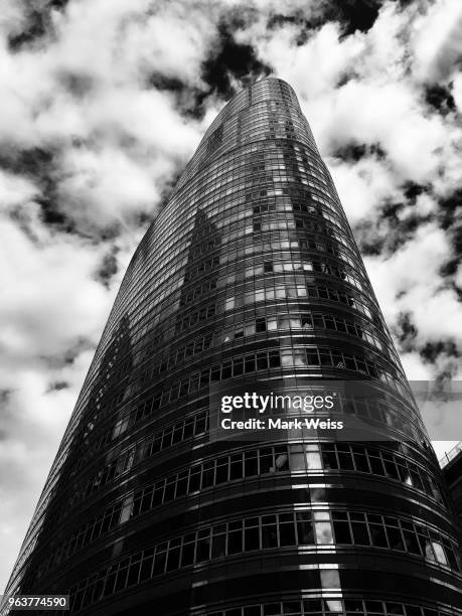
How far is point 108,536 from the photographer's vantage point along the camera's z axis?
40.6 meters

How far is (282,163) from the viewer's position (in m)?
78.8

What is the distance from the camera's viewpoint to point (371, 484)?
3431cm

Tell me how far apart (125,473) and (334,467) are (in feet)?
60.9

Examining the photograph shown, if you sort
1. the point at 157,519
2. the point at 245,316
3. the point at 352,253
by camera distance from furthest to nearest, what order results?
the point at 352,253, the point at 245,316, the point at 157,519

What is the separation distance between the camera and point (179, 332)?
5606cm

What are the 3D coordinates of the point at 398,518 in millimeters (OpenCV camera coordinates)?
(10047, 12679, 32875)

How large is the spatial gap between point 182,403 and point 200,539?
13.9m

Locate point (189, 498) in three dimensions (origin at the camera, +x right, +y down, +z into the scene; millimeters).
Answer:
(-2807, 12973, 37188)

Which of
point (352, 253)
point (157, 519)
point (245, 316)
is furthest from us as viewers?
point (352, 253)

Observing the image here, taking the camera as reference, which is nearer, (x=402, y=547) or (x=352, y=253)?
(x=402, y=547)

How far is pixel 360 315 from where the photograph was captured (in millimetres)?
51000

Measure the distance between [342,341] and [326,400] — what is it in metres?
7.53

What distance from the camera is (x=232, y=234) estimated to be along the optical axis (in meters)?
65.8

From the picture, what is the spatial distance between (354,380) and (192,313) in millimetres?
20839

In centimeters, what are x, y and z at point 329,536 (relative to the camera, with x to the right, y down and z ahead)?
(566, 1314, 3138)

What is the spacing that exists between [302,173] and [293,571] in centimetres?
5738

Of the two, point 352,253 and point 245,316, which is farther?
point 352,253

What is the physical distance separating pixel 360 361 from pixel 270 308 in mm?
10107

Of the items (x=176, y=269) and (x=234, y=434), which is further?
(x=176, y=269)

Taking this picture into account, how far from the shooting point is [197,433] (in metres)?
42.1

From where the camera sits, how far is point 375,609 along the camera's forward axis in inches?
1101

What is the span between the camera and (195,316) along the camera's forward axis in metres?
56.4
